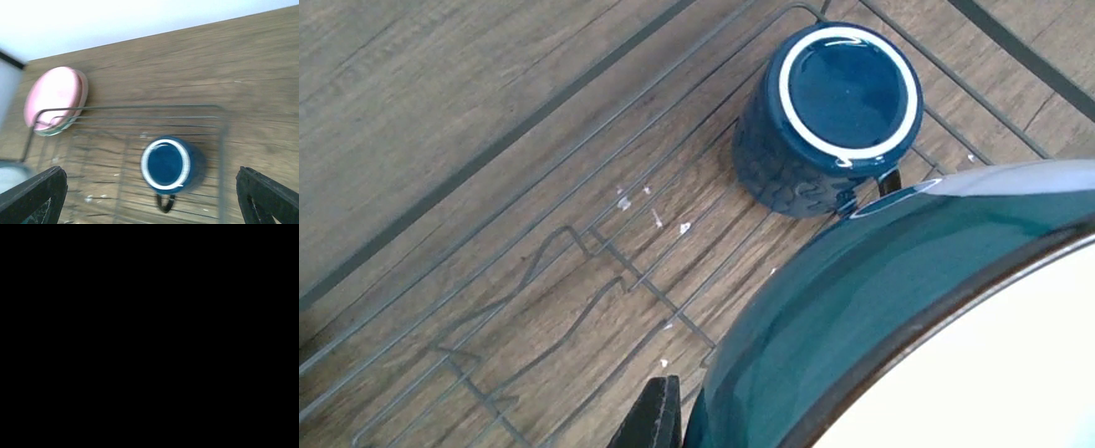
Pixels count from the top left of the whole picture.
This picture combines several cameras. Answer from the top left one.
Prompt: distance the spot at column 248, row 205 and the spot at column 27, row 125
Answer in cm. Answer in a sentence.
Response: The straight-line distance between the spot at column 248, row 205 and the spot at column 27, row 125 is 70.0 centimeters.

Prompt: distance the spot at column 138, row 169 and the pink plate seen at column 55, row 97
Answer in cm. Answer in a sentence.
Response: The straight-line distance between the spot at column 138, row 169 and the pink plate seen at column 55, row 97 is 35.4 centimeters.

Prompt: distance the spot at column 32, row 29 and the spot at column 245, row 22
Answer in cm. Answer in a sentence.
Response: The straight-line distance between the spot at column 32, row 29 and the spot at column 245, row 22 is 61.2 centimeters.

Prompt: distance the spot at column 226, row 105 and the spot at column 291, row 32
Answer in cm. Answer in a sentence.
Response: The straight-line distance between the spot at column 226, row 105 and the spot at column 291, row 32 is 19.0 centimeters.

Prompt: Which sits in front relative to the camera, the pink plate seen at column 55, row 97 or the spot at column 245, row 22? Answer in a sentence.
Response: Of the two, the pink plate seen at column 55, row 97 and the spot at column 245, row 22, the one nearest the camera is the spot at column 245, row 22.

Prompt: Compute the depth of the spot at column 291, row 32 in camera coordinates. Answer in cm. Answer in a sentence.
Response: The camera sees the spot at column 291, row 32 at a depth of 35.4 centimeters.

